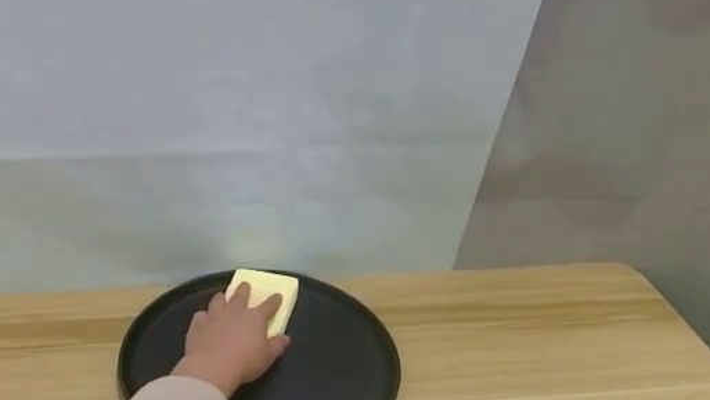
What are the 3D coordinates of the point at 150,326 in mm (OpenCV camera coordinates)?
(-191, 131, 582)

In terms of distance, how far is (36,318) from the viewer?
0.571 meters

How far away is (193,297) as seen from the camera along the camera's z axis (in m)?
0.614

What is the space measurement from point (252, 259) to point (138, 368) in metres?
0.176

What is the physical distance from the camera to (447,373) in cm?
60.0

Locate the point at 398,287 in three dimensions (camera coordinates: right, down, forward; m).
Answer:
(0.045, 0.103, 0.699)

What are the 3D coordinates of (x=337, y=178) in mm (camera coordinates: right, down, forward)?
(-19, -22, 640)

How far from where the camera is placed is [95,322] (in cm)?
58.2

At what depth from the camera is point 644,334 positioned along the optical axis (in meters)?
0.693

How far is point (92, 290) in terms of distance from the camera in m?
0.616

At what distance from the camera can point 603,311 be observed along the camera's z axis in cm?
70.8

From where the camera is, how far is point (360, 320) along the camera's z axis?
0.642 meters

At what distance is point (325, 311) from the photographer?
2.115ft
